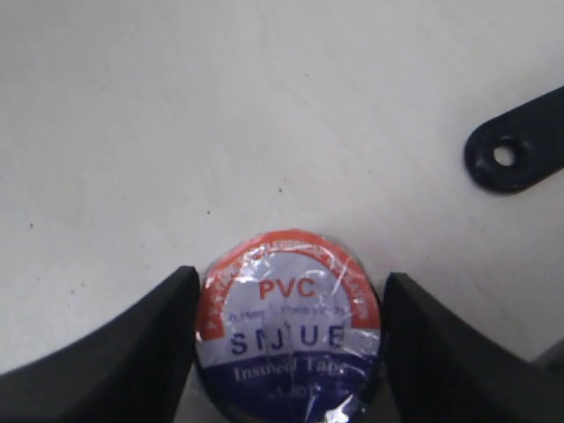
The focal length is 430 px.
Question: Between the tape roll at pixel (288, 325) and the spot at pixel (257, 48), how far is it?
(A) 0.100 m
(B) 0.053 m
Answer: A

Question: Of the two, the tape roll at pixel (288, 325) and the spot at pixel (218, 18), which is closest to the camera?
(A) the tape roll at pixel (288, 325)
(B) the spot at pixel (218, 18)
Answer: A

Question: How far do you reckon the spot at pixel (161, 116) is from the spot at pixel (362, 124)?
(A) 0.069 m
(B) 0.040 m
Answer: A

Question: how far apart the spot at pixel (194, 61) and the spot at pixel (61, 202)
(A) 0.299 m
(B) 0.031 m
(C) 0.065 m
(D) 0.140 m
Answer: C

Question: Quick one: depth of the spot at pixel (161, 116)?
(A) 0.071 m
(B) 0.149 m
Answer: B

